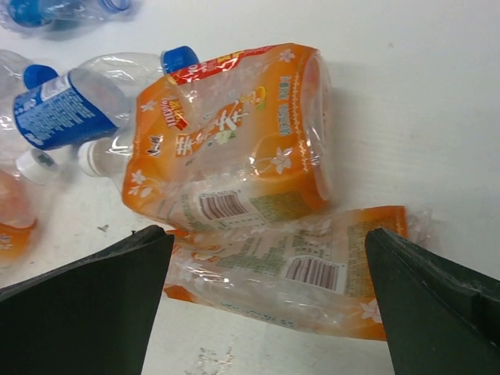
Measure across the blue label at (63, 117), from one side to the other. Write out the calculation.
Real size ~ 5.5 cm
Opposite edges: (50, 81), (72, 143)
Size in pixels = sqrt((72 - 50)**2 + (143 - 81)**2) = 66 px
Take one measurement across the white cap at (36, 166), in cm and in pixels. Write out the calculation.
Real size ~ 2.5 cm
Opposite edges: (26, 177), (47, 155)
Size in pixels = sqrt((47 - 26)**2 + (177 - 155)**2) = 30 px
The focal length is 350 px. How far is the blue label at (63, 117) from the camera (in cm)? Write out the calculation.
Depth = focal length * real size / size in pixels = 350 * 5.5 / 66 = 29.2 cm
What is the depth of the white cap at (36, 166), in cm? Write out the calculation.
Depth = focal length * real size / size in pixels = 350 * 2.5 / 30 = 29.2 cm
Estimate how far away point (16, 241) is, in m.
0.301
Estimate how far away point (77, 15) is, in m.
0.392
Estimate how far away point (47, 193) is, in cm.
33.6
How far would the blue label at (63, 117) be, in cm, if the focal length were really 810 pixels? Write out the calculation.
Depth = focal length * real size / size in pixels = 810 * 5.5 / 66 = 67.5 cm
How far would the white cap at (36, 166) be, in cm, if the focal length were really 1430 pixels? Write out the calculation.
Depth = focal length * real size / size in pixels = 1430 * 2.5 / 30 = 119.2 cm
